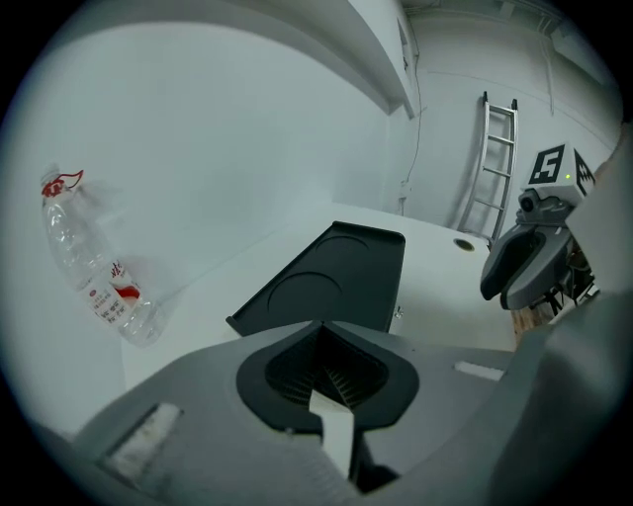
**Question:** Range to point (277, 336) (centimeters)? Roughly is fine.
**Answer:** 8cm

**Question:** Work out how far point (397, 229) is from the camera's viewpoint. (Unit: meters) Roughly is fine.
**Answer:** 0.40m

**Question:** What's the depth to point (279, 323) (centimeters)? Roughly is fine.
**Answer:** 14cm

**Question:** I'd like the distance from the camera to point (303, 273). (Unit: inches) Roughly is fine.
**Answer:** 7in

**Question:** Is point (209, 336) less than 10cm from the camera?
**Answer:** No

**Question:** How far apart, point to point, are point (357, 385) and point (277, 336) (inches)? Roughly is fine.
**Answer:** 2in

